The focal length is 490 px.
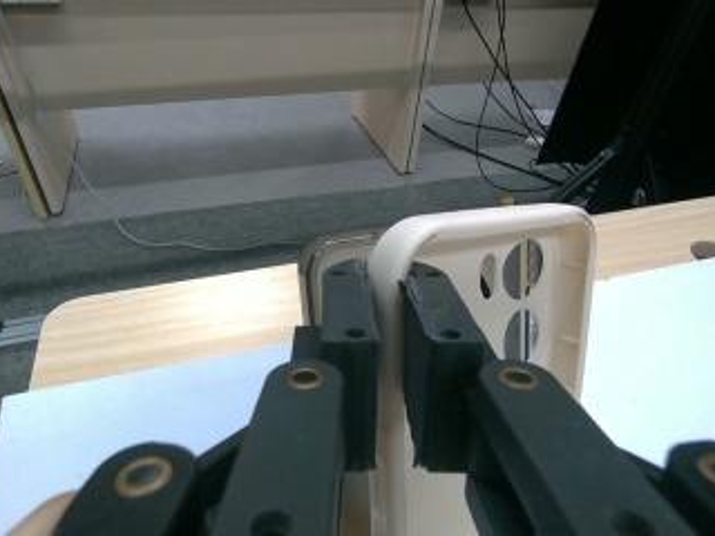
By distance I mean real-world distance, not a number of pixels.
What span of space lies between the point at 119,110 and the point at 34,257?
1.021 meters

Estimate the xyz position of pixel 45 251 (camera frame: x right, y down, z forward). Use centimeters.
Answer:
(-89.8, -4.8, 135.1)

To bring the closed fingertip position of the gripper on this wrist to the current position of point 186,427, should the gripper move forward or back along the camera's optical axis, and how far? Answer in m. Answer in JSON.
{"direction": "forward", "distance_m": 0.137}

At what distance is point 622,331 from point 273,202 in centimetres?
139.7

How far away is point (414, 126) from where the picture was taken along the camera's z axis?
1.689 meters

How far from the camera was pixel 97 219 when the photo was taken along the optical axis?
58.39 inches

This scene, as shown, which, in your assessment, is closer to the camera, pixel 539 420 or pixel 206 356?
pixel 539 420

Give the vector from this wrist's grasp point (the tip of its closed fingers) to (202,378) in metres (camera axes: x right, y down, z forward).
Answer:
(-0.096, 0.057, 0.162)

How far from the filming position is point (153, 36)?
1.269 metres

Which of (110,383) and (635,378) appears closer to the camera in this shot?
(110,383)

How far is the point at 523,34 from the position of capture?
1569 millimetres

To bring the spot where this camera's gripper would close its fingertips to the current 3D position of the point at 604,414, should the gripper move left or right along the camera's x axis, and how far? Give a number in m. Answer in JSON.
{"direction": "right", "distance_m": 0.133}

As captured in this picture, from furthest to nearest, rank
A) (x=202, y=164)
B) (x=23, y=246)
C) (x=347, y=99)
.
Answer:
(x=347, y=99)
(x=202, y=164)
(x=23, y=246)

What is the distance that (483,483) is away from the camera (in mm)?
73

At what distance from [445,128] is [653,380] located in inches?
77.46

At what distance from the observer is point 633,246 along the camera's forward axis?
1.450 ft

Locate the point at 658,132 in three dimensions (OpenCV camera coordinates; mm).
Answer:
(804, -363, 1318)

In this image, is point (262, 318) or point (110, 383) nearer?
point (110, 383)

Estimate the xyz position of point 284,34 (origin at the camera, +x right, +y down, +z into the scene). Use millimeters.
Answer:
(-209, -670, 1375)

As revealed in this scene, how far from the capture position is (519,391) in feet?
0.228

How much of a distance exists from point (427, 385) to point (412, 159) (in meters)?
1.753

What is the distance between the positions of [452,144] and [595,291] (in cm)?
177.4

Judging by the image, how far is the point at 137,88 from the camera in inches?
52.97

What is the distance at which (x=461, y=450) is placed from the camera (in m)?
0.083

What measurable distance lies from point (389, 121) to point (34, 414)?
5.601 feet

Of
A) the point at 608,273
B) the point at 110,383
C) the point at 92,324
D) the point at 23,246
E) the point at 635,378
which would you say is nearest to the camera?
the point at 110,383

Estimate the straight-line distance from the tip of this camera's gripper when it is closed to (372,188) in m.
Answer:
1.642
